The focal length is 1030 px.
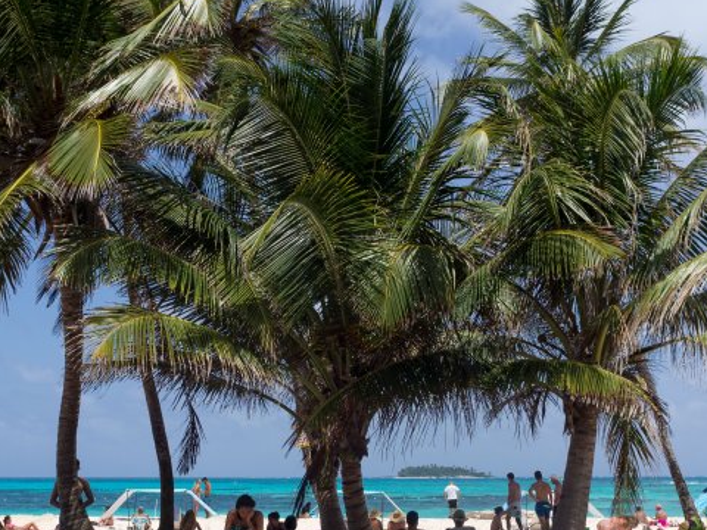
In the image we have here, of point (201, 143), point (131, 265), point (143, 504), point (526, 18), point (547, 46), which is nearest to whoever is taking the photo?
point (131, 265)

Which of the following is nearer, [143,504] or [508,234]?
[508,234]

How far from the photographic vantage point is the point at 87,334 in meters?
10.3

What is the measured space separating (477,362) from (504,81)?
5.79m

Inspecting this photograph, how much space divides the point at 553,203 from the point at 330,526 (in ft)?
17.0

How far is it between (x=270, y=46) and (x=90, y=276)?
7.85 metres

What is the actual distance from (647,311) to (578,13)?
11.5 meters

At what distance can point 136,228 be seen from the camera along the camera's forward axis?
495 inches

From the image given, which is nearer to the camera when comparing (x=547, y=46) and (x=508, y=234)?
(x=508, y=234)

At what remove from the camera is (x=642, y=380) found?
14.0 meters

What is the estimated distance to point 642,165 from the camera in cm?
1258

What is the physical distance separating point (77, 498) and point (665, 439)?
7.19 metres

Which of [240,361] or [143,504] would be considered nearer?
[240,361]

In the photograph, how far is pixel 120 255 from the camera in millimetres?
10931

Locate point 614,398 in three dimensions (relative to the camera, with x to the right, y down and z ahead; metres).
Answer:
(2.68, 1.37, 10.62)

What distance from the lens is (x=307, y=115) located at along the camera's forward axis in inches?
465

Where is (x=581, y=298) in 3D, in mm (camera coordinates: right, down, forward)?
(2690, 395, 12305)

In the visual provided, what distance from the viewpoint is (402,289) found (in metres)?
10.5

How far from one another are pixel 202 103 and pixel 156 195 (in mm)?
1664

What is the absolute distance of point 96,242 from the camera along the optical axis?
11062 millimetres

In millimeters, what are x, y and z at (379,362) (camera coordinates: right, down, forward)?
(303, 1155, 12172)

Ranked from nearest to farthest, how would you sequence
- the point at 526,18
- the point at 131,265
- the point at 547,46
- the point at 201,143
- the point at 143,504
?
the point at 131,265 → the point at 201,143 → the point at 547,46 → the point at 526,18 → the point at 143,504

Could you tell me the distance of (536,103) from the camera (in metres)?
13.0
